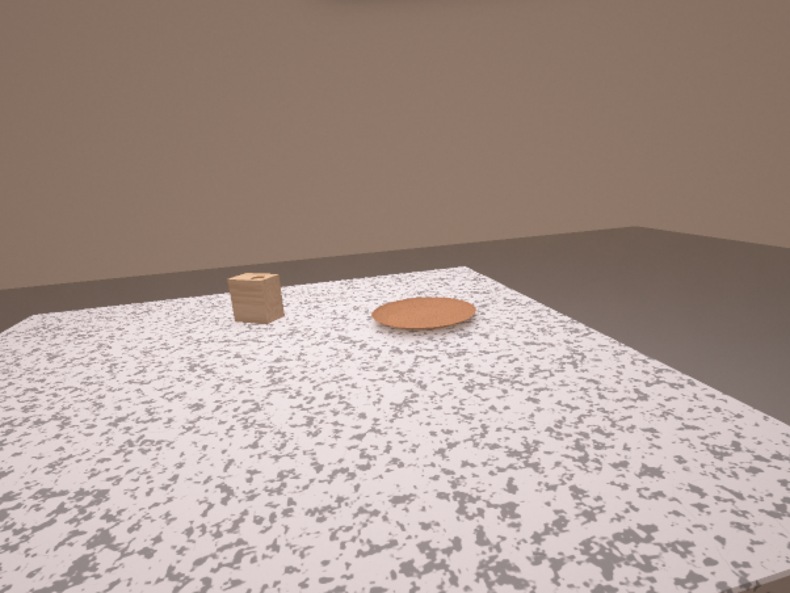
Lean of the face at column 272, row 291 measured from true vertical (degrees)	0
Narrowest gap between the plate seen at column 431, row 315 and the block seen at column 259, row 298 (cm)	16.6
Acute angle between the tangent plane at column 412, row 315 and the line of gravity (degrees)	89
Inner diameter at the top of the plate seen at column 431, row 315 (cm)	16.5
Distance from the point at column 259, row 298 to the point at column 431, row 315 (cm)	28.5
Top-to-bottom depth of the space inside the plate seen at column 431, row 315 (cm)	1.2
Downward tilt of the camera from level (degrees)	15
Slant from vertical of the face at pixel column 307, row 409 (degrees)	90
